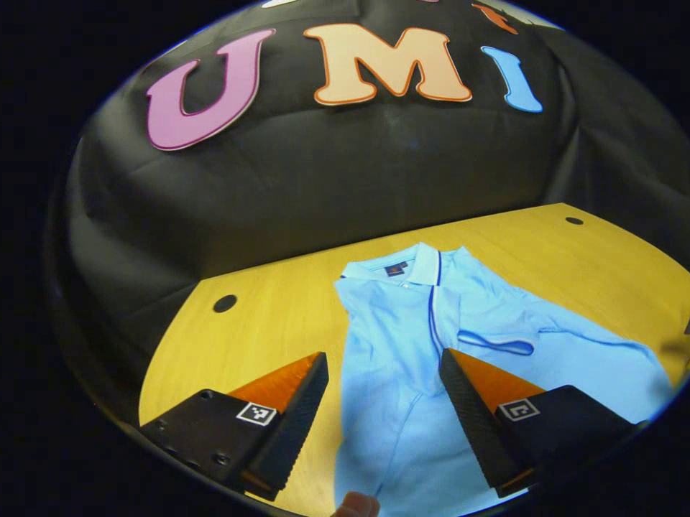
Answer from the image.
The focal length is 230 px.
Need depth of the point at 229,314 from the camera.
about 34.6 cm
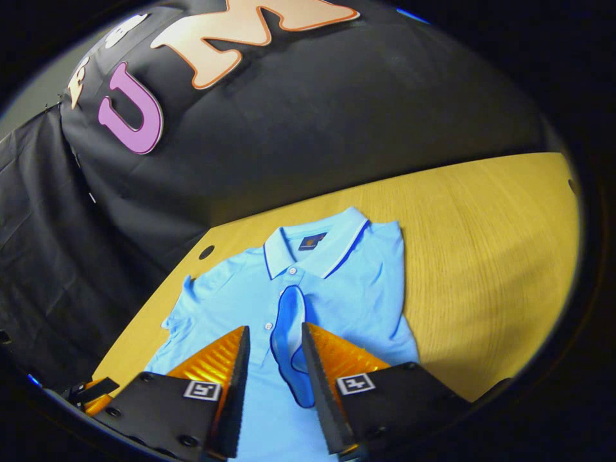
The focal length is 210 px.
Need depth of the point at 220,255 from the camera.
about 42.0 cm
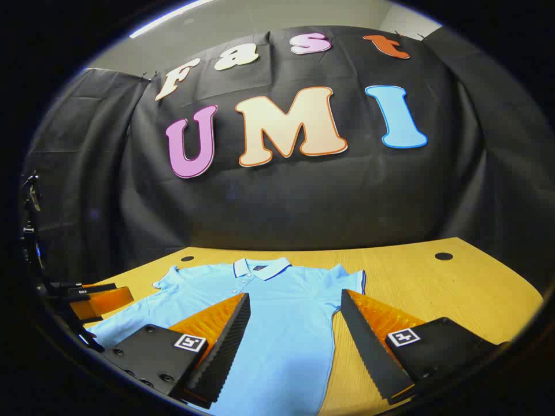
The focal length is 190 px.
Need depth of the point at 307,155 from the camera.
about 54.6 cm
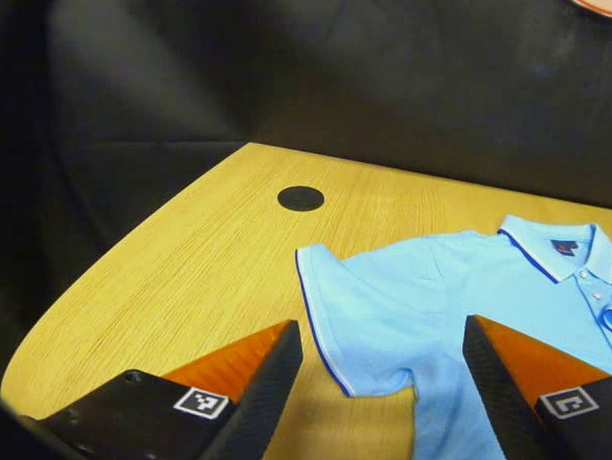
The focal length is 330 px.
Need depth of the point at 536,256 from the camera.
about 27.6 cm
